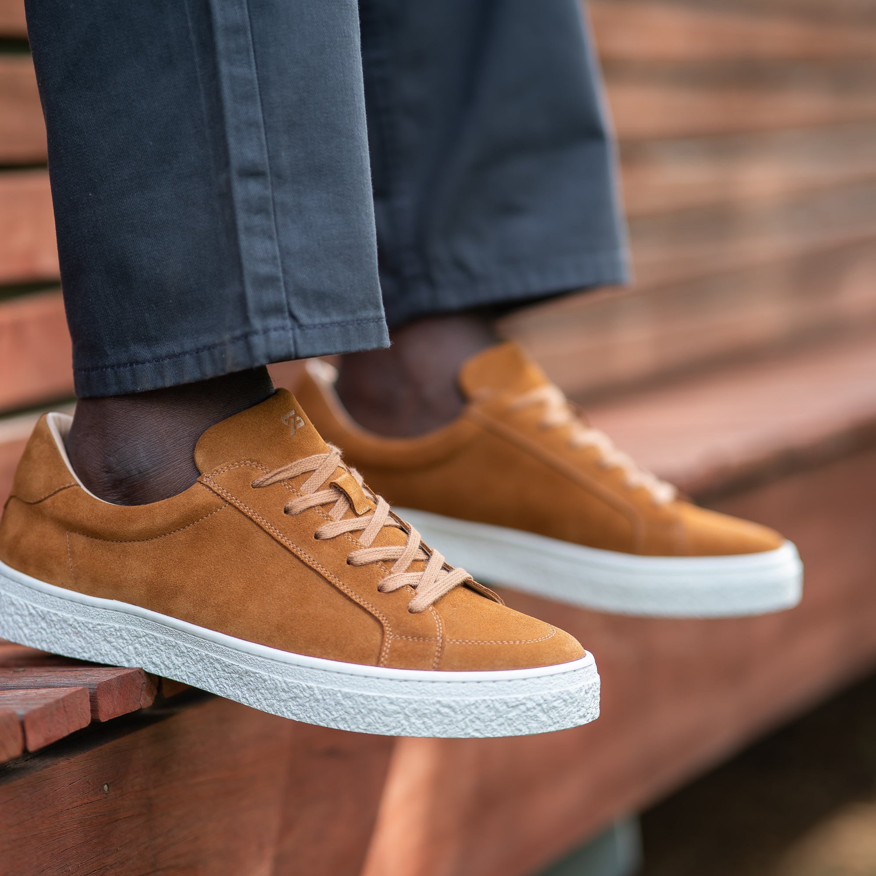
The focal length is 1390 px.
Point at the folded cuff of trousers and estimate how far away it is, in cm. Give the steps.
Pixel: (231, 355)
Edges: (76, 384), (383, 326)
Span in the image = sqrt((383 - 76)**2 + (384 - 326)**2) = 312 px
Actual span ~ 13.2 cm
Distance = focal length * actual span / span in the image = 1390 * 13.2 / 312 = 58.8 cm
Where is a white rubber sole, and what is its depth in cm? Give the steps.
Pixel: (617, 571)
Edges: (393, 508), (800, 595)
Span in the image = sqrt((800 - 393)**2 + (595 - 508)**2) = 416 px
Actual span ~ 22.3 cm
Distance = focal length * actual span / span in the image = 1390 * 22.3 / 416 = 74.5 cm
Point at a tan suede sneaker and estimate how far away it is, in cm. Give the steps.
Pixel: (558, 501)
Edges: (298, 389), (796, 602)
Span in the image = sqrt((796 - 298)**2 + (602 - 389)**2) = 542 px
Actual span ~ 29.6 cm
Distance = focal length * actual span / span in the image = 1390 * 29.6 / 542 = 75.9 cm
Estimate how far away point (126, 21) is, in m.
0.570
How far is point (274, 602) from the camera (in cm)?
60.1
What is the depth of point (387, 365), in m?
0.786
